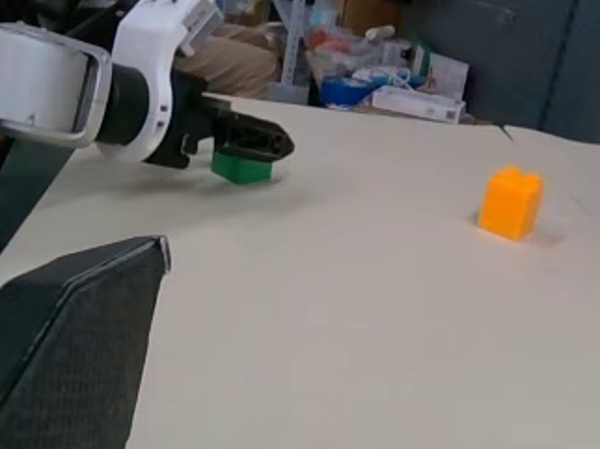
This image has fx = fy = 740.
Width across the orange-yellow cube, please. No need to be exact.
The orange-yellow cube is approximately 41 millimetres in width.
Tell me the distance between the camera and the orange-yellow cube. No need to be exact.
By my estimate, the orange-yellow cube is 524 millimetres from the camera.
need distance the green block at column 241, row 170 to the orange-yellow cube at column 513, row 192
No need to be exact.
The orange-yellow cube at column 513, row 192 lies at a distance from the green block at column 241, row 170 of about 193 millimetres.
